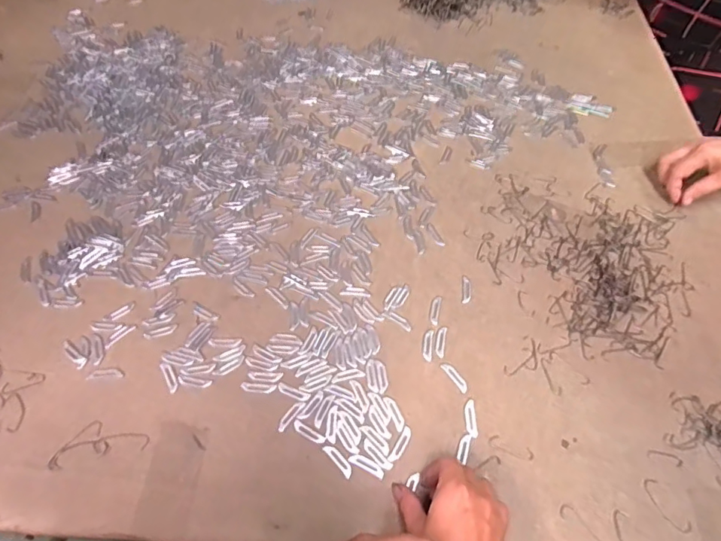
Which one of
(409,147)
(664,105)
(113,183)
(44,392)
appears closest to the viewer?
(44,392)

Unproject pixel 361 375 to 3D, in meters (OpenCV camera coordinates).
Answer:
(0.000, 0.107, 0.524)

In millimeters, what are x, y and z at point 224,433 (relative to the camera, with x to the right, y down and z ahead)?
(-134, 157, 489)

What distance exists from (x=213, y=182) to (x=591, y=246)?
0.497 meters

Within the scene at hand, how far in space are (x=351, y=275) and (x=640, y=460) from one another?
343 millimetres

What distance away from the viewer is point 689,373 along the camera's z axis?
1.817ft

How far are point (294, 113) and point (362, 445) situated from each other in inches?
18.66

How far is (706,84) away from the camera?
0.905m

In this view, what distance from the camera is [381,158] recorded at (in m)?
0.676

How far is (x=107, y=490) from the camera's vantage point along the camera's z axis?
45.4cm

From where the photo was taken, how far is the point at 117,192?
0.621 m

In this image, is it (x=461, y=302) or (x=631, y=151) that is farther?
(x=631, y=151)

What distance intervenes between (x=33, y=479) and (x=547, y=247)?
60.3 centimetres

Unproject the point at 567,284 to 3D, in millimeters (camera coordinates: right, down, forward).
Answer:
(247, 13, 597)

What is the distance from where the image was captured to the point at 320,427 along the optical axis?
0.497 meters

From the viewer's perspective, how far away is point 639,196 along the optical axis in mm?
676

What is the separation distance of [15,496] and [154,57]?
63.8 centimetres

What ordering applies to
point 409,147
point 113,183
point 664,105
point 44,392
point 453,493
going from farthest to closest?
point 664,105
point 409,147
point 113,183
point 44,392
point 453,493

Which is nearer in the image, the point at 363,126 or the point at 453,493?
the point at 453,493

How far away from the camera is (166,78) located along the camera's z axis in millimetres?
737

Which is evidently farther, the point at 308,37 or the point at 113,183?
the point at 308,37

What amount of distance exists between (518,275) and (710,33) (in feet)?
2.367

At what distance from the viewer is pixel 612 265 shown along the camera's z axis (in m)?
0.612
